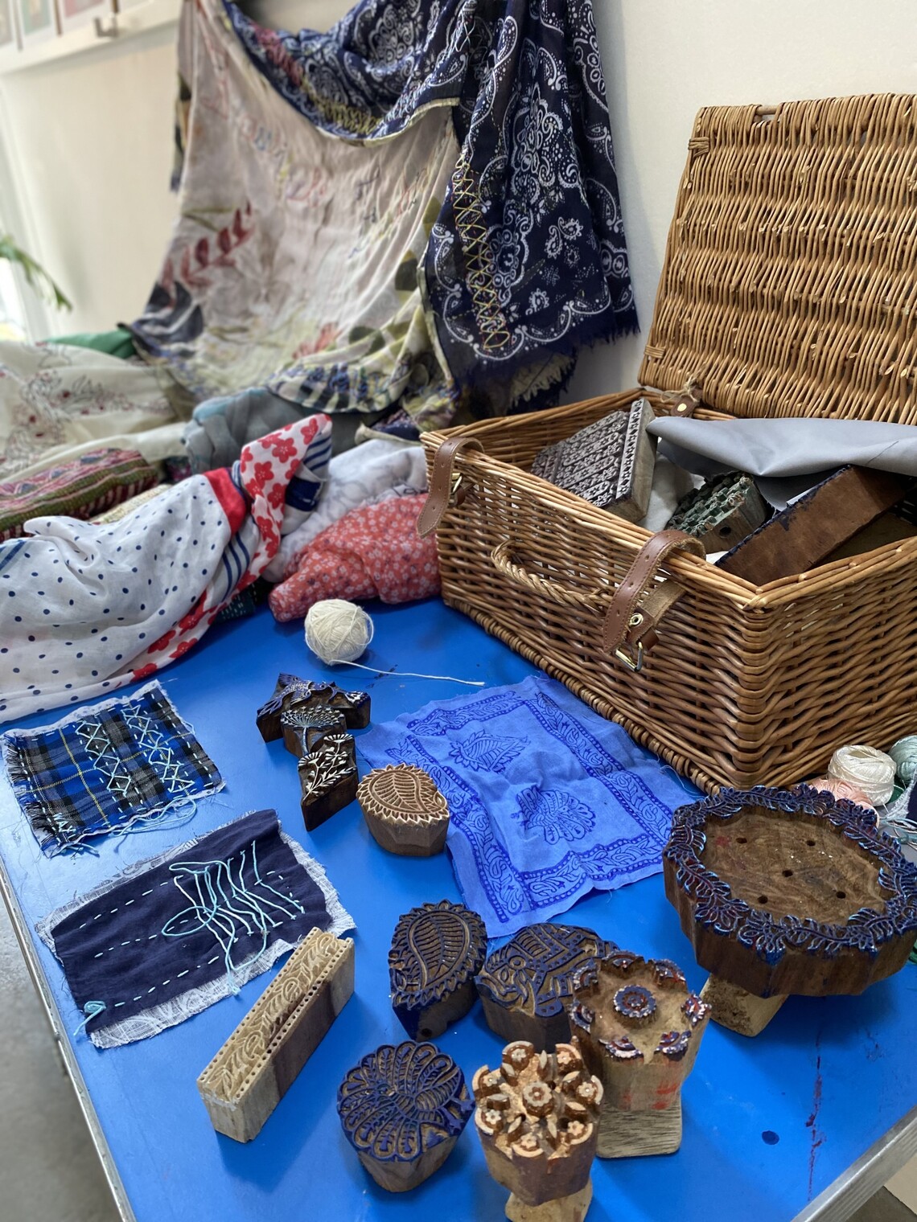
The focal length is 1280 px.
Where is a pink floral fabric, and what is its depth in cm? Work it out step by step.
Position in the image: (363, 559)
Edges: (268, 599), (430, 535)
Span in pixels = √((430 - 268)² + (599 - 535)²) = 174 px
Physical span ≈ 16.2 cm
Distance = focal length · physical span / span in pixels = 1280 · 16.2 / 174 = 119.2 cm
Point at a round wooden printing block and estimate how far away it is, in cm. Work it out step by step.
Position in the image: (637, 1047)
Edges: (630, 952), (644, 1153)
Span in pixels = √((644 - 630)² + (1153 - 952)²) = 201 px
Physical span ≈ 10.5 cm
Distance = focal length · physical span / span in pixels = 1280 · 10.5 / 201 = 66.9 cm
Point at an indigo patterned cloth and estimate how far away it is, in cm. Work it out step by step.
Position in the image: (536, 797)
Edges: (376, 726), (660, 860)
Span in pixels = √((660 - 376)² + (860 - 726)²) = 314 px
Physical span ≈ 22.6 cm
Distance = focal length · physical span / span in pixels = 1280 · 22.6 / 314 = 92.1 cm
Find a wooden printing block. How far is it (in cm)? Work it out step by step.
Position in the image: (277, 1036)
Edges: (216, 1129), (343, 939)
Span in pixels = √((343 - 216)² + (1129 - 939)²) = 229 px
Physical span ≈ 12.8 cm
Distance = focal length · physical span / span in pixels = 1280 · 12.8 / 229 = 71.5 cm
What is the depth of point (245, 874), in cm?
86.8
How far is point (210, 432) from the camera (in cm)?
137.7
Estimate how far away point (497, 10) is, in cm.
121.7
